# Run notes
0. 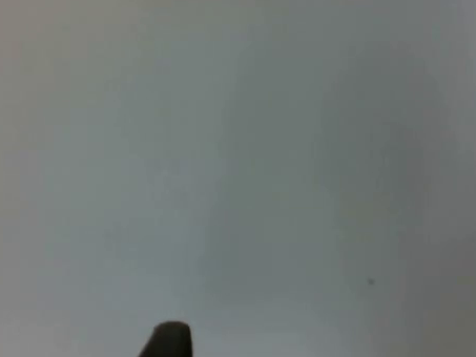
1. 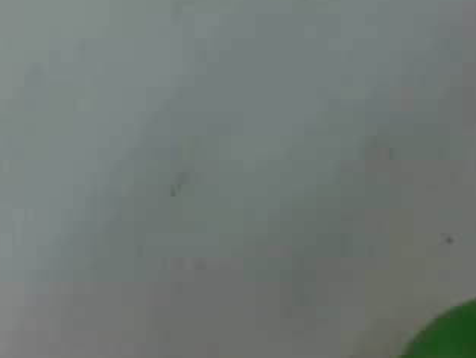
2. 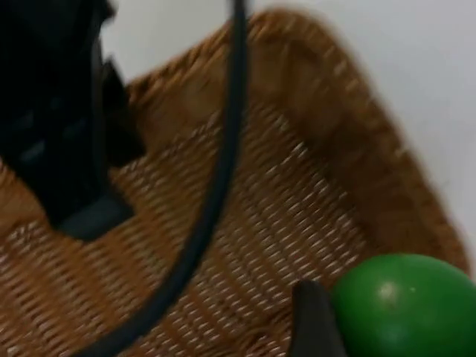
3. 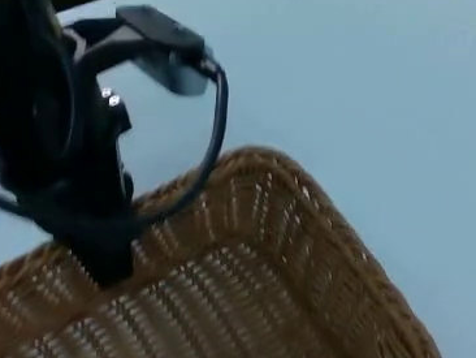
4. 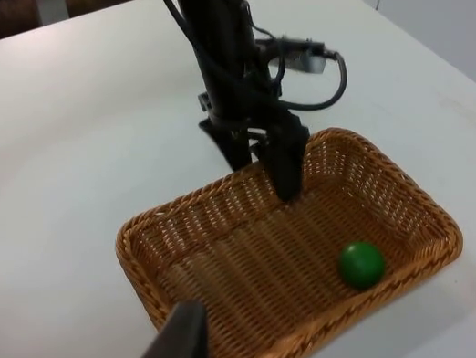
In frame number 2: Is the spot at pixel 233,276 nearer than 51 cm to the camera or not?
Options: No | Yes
Yes
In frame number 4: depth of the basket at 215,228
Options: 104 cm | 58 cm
58 cm
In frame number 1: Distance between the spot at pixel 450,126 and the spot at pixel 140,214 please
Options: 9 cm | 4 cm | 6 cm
6 cm
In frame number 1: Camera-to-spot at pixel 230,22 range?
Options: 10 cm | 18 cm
18 cm
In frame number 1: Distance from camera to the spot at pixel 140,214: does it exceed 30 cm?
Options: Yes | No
No
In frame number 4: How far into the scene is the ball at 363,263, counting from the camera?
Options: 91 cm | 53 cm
53 cm
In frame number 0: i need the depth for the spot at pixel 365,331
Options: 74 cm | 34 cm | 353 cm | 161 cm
34 cm
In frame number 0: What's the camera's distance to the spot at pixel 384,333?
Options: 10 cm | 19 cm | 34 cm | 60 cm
34 cm
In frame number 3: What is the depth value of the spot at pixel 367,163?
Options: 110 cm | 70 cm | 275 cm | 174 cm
70 cm
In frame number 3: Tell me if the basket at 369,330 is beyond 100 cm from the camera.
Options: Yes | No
No
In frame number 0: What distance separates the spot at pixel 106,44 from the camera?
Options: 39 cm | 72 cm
39 cm
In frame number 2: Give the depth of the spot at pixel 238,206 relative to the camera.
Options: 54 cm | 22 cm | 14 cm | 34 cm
34 cm
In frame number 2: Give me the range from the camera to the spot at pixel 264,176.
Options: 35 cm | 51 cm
35 cm
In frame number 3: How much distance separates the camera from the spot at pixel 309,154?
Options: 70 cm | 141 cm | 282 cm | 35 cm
70 cm
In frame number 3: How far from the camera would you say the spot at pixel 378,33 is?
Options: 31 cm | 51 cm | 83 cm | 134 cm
83 cm
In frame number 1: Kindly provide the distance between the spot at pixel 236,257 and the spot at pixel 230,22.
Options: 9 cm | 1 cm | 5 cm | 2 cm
5 cm
